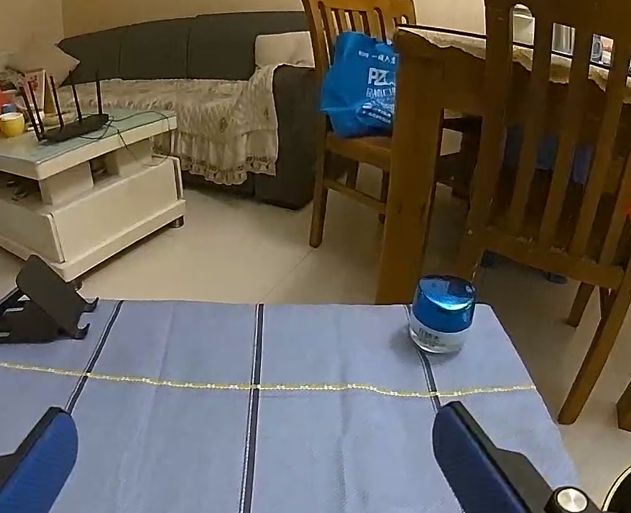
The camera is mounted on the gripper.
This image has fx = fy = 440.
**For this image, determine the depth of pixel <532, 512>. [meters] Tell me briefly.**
0.07 m, roughly.

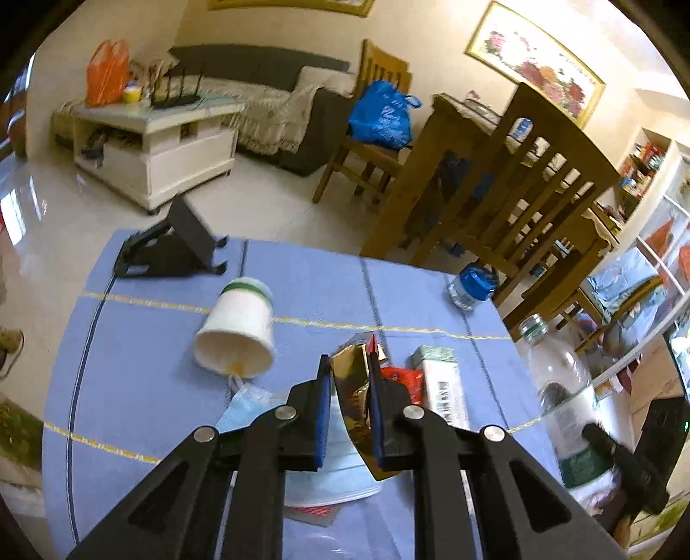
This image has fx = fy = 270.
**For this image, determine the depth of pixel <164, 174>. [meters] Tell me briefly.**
0.84 m, roughly.

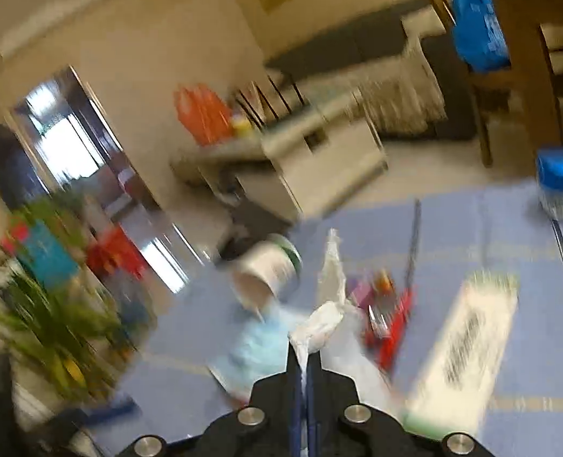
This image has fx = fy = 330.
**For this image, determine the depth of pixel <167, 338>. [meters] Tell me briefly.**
0.43 m, roughly.

